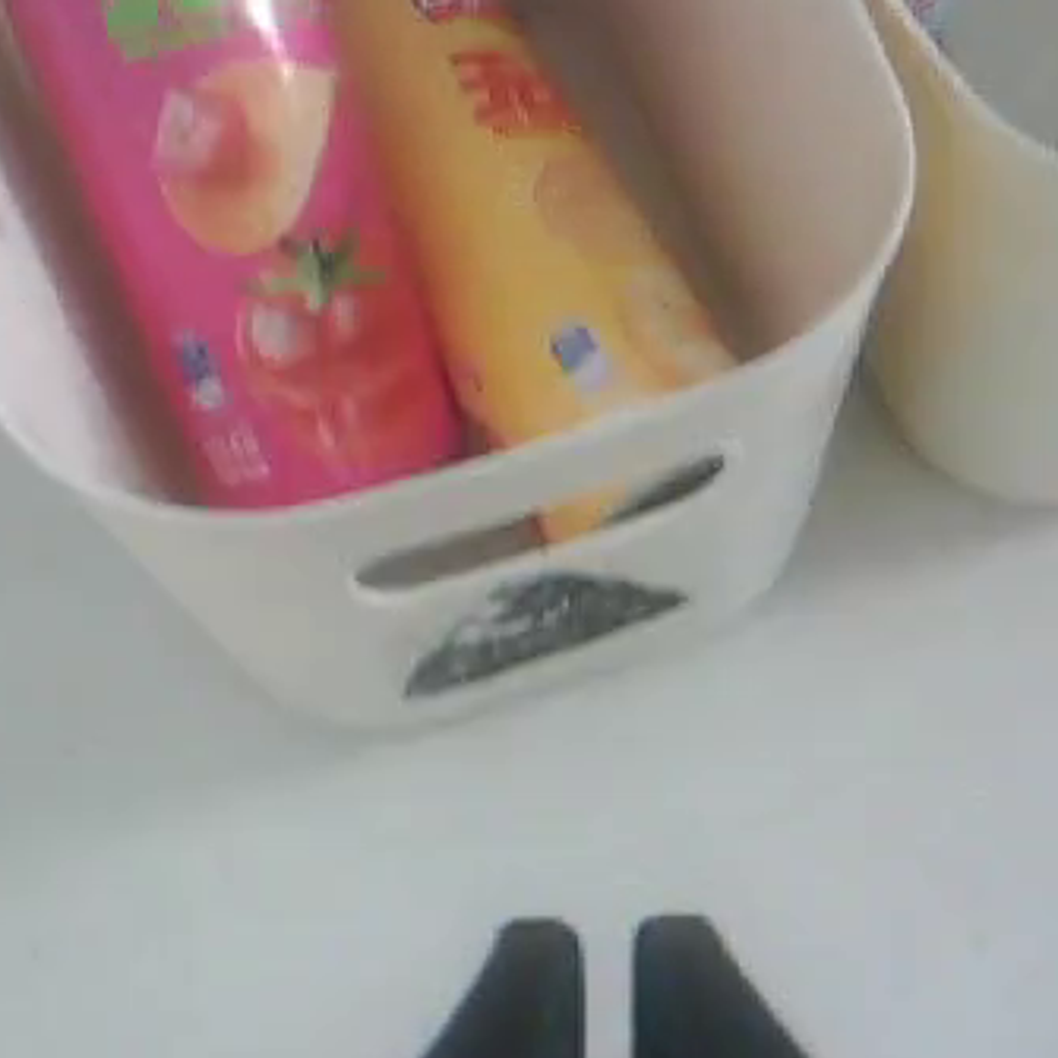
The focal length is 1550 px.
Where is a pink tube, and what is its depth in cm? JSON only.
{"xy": [210, 127], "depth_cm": 34.0}
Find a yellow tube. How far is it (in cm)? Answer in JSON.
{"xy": [566, 314], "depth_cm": 35.0}
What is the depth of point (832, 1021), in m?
0.384
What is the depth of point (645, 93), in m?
0.462
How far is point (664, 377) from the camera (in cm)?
34.2
